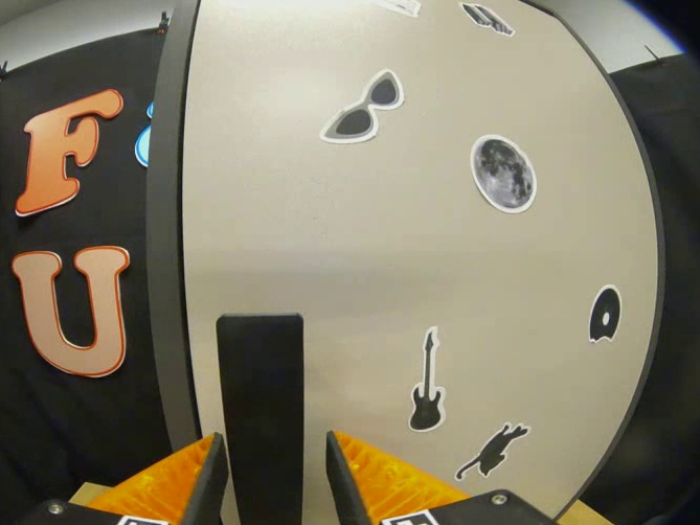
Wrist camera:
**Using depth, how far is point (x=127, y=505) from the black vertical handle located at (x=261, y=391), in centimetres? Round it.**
about 7 cm

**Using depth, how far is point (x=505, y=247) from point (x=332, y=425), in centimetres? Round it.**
about 14 cm

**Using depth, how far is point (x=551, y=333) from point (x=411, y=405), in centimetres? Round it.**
about 11 cm

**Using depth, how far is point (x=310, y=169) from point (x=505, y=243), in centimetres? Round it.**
about 11 cm

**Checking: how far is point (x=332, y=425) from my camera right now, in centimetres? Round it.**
about 15 cm

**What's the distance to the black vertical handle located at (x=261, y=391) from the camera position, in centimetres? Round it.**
about 12 cm

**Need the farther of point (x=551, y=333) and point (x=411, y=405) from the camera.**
point (x=551, y=333)

